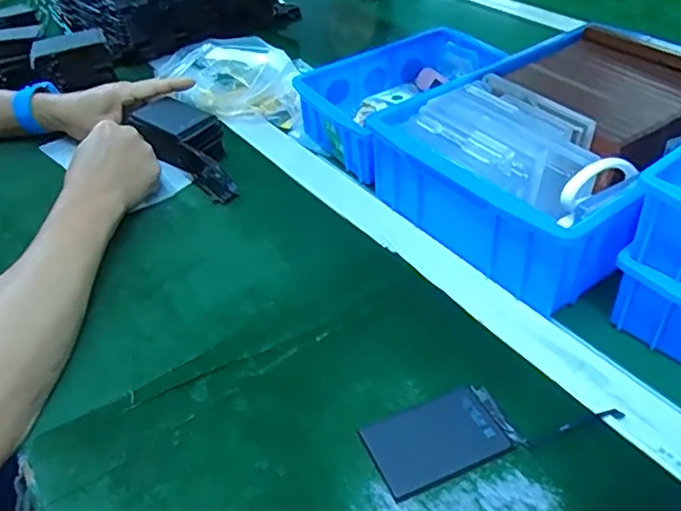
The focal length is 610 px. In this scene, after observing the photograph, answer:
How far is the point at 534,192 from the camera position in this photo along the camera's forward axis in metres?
0.47

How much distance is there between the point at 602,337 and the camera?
1.457 feet

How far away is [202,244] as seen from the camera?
515 millimetres

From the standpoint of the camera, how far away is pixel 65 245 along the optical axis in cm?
43.6

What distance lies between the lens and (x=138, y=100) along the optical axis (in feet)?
2.09

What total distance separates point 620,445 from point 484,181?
0.18 metres

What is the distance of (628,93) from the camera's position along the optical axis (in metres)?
0.98

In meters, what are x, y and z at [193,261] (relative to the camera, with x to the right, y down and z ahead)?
(-0.121, 0.004, 0.500)

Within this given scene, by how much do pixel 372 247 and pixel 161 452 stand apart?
228 millimetres

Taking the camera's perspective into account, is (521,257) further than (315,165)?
No

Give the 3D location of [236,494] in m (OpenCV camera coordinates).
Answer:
(-0.059, 0.135, 0.347)

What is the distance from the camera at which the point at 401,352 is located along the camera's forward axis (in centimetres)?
42.2

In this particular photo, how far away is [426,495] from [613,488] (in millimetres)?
100

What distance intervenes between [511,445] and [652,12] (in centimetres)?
73.4

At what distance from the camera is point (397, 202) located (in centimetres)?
53.4

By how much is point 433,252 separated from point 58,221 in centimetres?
29.9

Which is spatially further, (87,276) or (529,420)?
(87,276)

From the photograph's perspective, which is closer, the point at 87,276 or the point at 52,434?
the point at 52,434

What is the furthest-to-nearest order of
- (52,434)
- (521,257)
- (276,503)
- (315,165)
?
(315,165)
(521,257)
(52,434)
(276,503)

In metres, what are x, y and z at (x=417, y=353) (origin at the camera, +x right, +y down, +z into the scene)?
(0.052, 0.066, 0.420)

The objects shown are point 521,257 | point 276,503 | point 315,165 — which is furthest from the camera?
point 315,165

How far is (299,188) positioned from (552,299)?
25.3 centimetres

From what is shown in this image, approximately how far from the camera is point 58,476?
0.36m
